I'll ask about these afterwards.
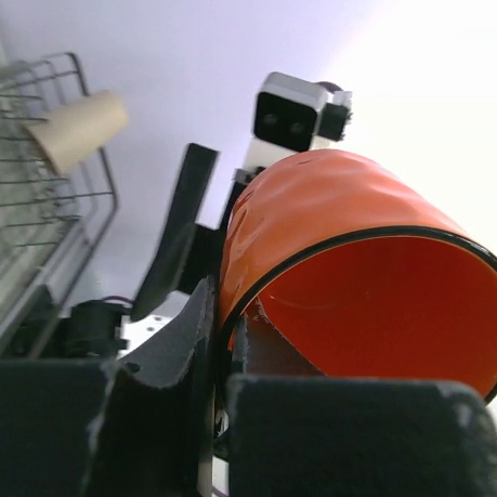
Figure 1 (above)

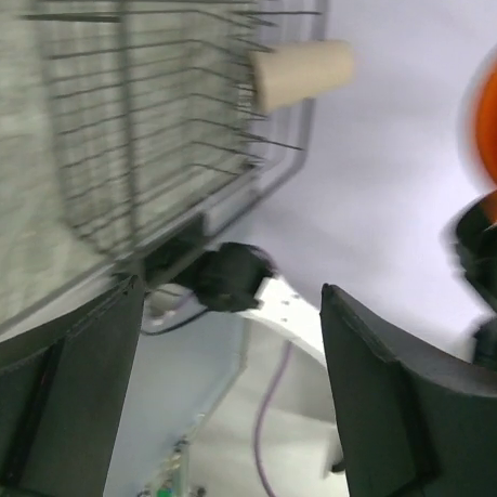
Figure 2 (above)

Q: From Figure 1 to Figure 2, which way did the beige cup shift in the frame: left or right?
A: right
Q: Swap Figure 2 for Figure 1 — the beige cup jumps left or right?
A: left
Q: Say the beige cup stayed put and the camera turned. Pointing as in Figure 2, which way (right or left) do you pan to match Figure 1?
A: right
